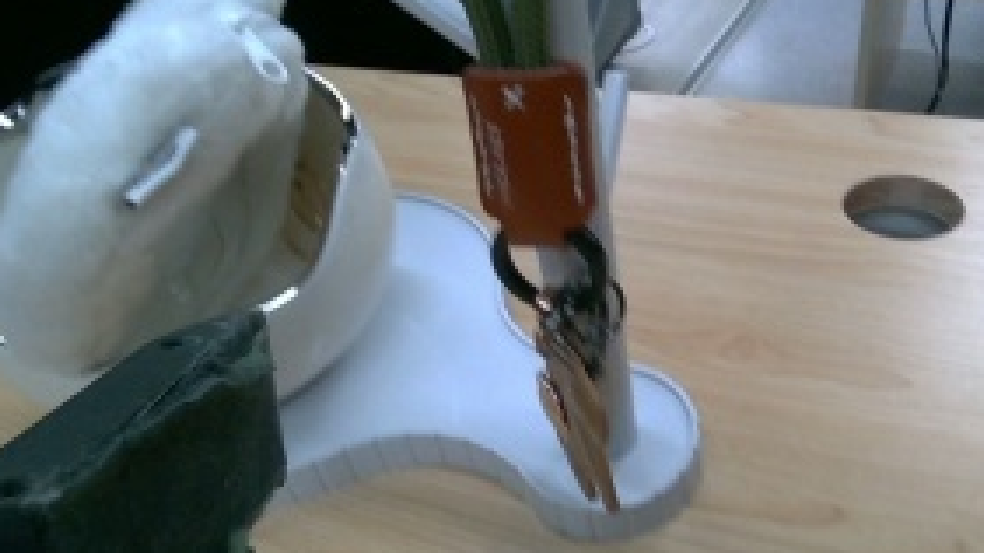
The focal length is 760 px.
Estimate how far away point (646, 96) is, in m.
0.441
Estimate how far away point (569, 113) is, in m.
0.134
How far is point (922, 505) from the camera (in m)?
0.219
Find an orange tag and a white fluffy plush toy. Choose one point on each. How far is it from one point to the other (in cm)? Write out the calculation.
Orange tag: pixel (527, 103), depth: about 13.2 cm
White fluffy plush toy: pixel (134, 229), depth: about 17.7 cm
Difference in the image plane: about 9.7 cm
Depth difference = 17.7 - 13.2 = 4.5 cm
Total distance = sqrt(difference in the image plane^2 + depth difference^2) = sqrt(9.7^2 + 4.5^2) = 10.7 cm
